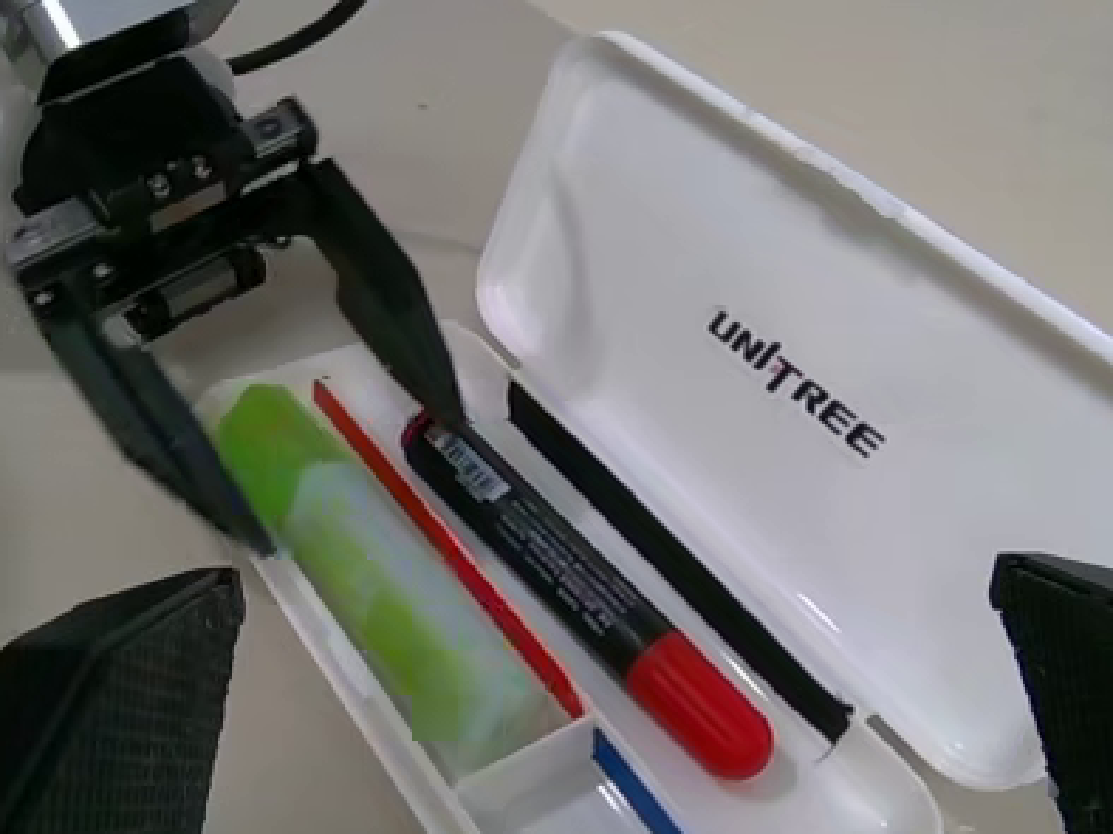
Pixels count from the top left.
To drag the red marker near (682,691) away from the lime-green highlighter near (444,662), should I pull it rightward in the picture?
yes
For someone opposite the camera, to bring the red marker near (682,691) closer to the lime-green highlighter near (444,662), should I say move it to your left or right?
right
